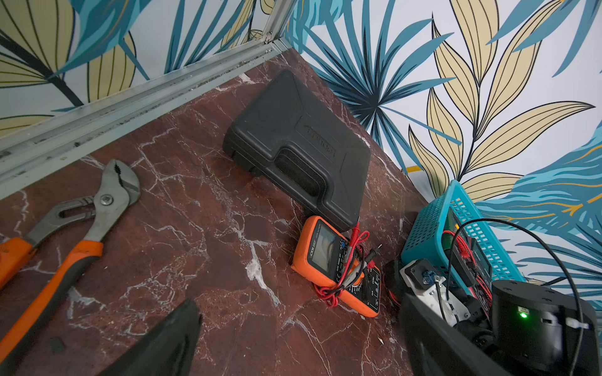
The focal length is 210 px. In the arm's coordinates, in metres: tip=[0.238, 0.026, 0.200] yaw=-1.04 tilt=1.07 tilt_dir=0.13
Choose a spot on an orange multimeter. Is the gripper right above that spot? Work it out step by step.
Orange multimeter: pixel (328, 257)
Going straight down, the gripper lands at: (201, 304)
Gap right in the picture ≈ 0.150 m
Gap up in the picture ≈ 0.056 m
Picture right, in the arm's axes = (cos(yaw), sin(yaw)) = (cos(-1.04), sin(-1.04)) = (0.506, -0.862)
Picture up, in the arm's axes = (-sin(yaw), cos(yaw)) = (0.862, 0.506)
Move = gap right × picture right + gap up × picture up = 0.150 × (0.506, -0.862) + 0.056 × (0.862, 0.506) = (0.124, -0.101) m
Goal = tip + move = (0.238, 0.026) + (0.124, -0.101) = (0.362, -0.075) m
Distance to move = √(0.124² + (-0.101)²) = 0.160 m
Lined up (within 0.02 m)? 0.160 ≥ 0.02, so no
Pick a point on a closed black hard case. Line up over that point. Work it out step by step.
Closed black hard case: pixel (293, 140)
Going straight down, the gripper lands at: (201, 304)
Gap right in the picture ≈ 0.076 m
Gap up in the picture ≈ 0.206 m
Picture right, in the arm's axes = (cos(yaw), sin(yaw)) = (cos(-1.04), sin(-1.04)) = (0.506, -0.862)
Picture up, in the arm's axes = (-sin(yaw), cos(yaw)) = (0.862, 0.506)
Move = gap right × picture right + gap up × picture up = 0.076 × (0.506, -0.862) + 0.206 × (0.862, 0.506) = (0.216, 0.039) m
Goal = tip + move = (0.238, 0.026) + (0.216, 0.039) = (0.454, 0.065) m
Distance to move = √(0.216² + 0.039²) = 0.219 m
Lined up before the move (within 0.02 m)? 0.219 ≥ 0.02, so no
